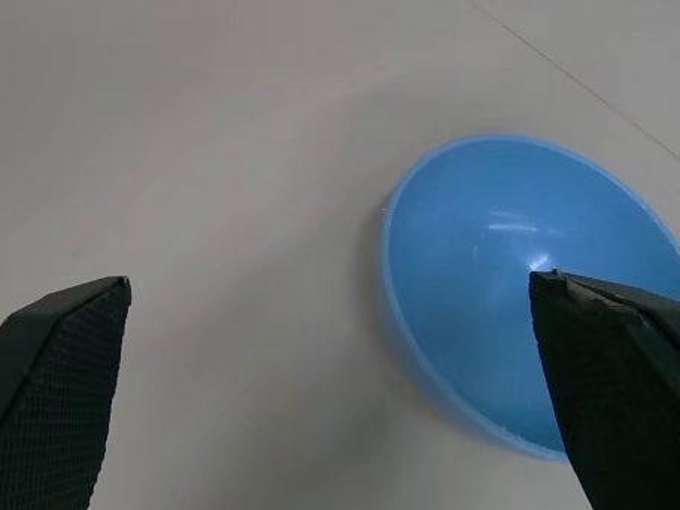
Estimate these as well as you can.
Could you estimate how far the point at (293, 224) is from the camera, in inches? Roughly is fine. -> 11in, roughly.
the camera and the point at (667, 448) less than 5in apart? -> yes
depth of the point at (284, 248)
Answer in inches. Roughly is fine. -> Roughly 11in.
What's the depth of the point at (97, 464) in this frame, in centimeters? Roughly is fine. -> I'd say 8cm.
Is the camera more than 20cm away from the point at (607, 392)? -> no
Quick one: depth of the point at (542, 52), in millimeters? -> About 397mm from the camera.
